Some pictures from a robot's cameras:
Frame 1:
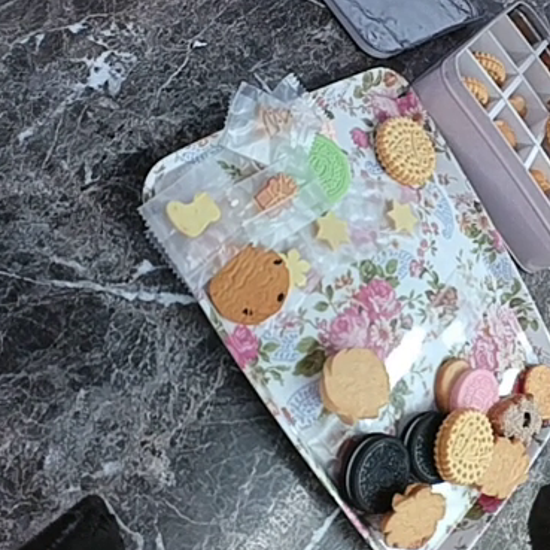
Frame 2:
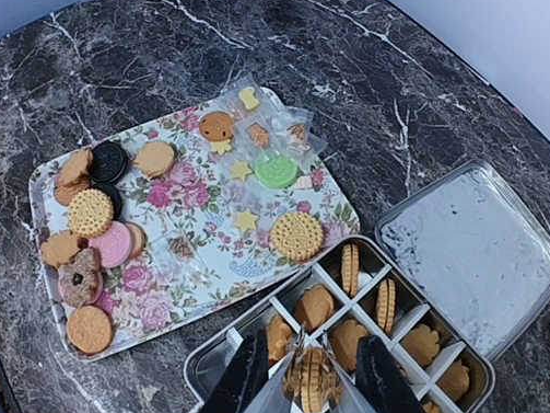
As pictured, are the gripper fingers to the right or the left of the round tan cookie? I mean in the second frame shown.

Right.

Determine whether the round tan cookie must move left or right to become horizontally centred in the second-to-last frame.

Left.

